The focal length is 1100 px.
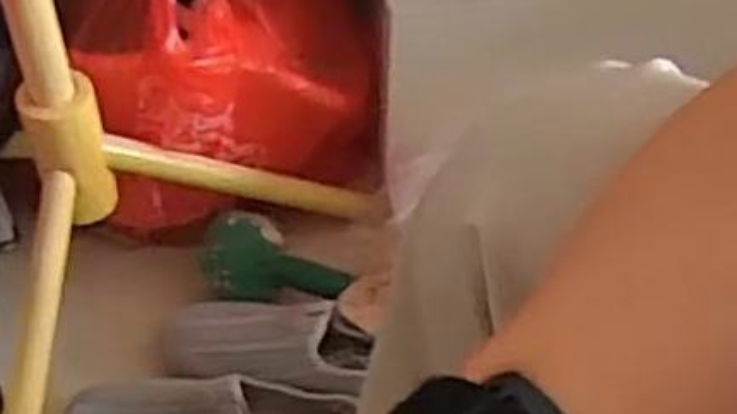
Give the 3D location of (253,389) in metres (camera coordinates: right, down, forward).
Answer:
(-0.086, 0.136, 0.817)

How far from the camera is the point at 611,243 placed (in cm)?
29.6

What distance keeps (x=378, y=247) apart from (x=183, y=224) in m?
0.173

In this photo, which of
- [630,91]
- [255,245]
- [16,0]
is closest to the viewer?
[630,91]

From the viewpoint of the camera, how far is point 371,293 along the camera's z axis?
890 mm

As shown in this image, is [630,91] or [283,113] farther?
[283,113]

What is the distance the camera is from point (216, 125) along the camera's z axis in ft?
2.784

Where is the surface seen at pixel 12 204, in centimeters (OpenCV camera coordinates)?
(-31.4, -0.3, 94.6)

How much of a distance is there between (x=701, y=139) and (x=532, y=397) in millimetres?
88

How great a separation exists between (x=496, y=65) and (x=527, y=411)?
2.016 ft

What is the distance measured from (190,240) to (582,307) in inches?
28.20

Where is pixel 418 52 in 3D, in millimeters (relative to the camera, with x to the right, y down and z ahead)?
(37, -118, 849)

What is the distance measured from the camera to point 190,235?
38.20 inches

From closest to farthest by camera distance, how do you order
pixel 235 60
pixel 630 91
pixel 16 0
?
pixel 630 91 → pixel 16 0 → pixel 235 60

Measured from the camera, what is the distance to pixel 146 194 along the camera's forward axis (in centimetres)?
90.1

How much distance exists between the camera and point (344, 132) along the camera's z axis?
935 mm

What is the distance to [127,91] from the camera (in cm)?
83.6

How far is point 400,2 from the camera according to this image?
2.696 ft

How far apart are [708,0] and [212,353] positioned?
448mm

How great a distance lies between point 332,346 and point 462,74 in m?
0.233

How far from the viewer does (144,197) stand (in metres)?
0.905

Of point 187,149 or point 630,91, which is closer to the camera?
point 630,91
